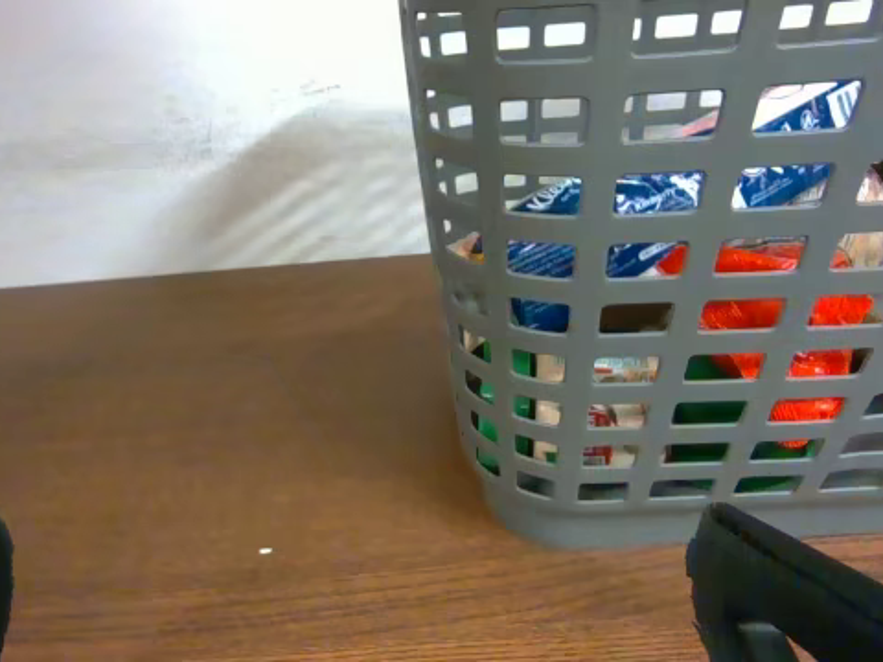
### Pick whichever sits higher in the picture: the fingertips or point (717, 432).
Point (717, 432).

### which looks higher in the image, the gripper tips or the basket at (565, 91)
The basket at (565, 91).

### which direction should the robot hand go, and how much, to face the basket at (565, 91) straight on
1.9 inches to the right, 2.4 inches up.

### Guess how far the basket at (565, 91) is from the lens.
6.3 inches.

